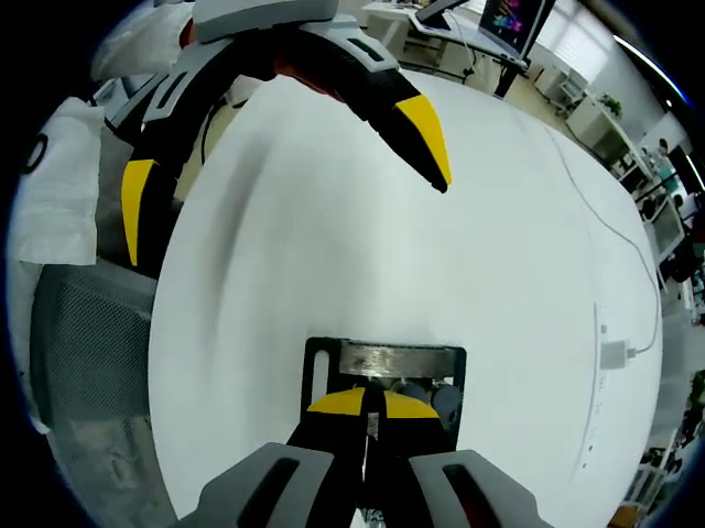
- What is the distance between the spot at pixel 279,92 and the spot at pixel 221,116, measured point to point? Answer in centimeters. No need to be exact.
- About 160 centimeters apart.
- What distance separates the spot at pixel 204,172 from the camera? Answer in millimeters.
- The camera is 224 millimeters from the spot at pixel 204,172.
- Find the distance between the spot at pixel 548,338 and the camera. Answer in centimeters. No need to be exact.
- 20 centimeters or so.
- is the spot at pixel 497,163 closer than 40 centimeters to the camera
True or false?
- true
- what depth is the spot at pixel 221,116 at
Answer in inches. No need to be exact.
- Estimated at 47 inches.
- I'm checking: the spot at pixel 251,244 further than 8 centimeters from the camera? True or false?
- true
